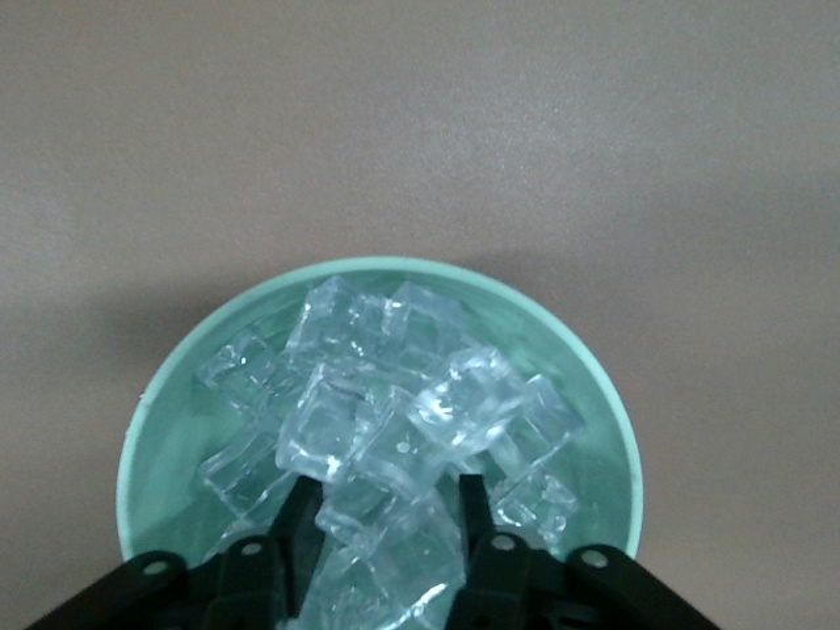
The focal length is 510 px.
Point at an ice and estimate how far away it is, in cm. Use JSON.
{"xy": [546, 423], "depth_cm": 14.7}
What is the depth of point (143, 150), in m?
0.165
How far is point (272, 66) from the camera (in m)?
0.163
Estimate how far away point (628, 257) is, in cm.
17.5
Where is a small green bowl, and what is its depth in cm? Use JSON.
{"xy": [179, 425], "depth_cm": 13.6}
